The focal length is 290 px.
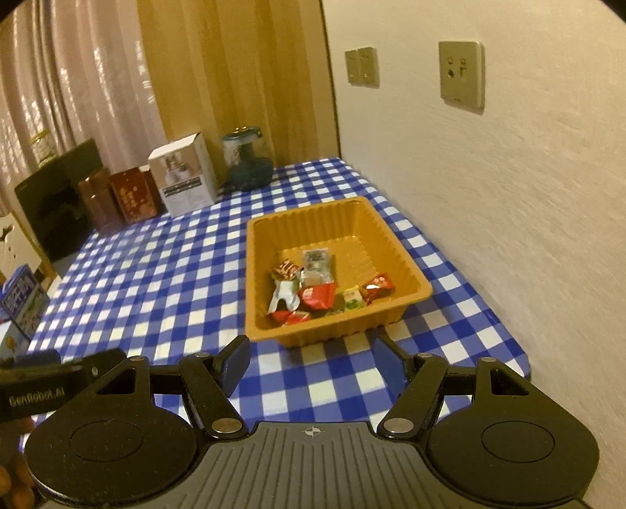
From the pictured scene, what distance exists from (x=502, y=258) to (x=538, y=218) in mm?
85

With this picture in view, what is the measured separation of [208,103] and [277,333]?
0.701 metres

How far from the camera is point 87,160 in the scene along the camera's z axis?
836 millimetres

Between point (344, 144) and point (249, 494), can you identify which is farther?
point (344, 144)

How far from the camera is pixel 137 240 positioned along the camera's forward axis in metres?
0.665

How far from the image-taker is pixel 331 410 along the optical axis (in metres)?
0.285

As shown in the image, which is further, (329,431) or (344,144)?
(344,144)

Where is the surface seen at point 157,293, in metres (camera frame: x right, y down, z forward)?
(-0.284, 0.041, 0.489)

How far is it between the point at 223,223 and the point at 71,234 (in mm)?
752

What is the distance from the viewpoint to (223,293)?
0.460m

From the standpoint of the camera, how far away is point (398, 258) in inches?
14.65

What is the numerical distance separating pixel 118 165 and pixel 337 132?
1.372 m

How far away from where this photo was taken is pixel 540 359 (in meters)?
0.257

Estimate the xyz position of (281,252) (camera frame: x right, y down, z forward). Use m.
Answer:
(-0.053, -0.033, 0.520)

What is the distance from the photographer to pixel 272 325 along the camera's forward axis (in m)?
0.349

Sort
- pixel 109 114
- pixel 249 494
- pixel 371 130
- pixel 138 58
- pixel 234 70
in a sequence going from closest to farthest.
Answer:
pixel 249 494, pixel 371 130, pixel 234 70, pixel 138 58, pixel 109 114

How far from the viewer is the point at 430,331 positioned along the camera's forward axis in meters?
0.342

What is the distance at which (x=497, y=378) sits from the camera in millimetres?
75

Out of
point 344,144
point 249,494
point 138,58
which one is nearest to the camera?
point 249,494

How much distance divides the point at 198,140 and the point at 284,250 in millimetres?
423

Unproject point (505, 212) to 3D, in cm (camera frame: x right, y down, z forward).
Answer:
(22.7, -6.8, 28.4)

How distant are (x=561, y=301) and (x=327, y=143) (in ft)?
2.562

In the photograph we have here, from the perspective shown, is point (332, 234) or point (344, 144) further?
point (344, 144)
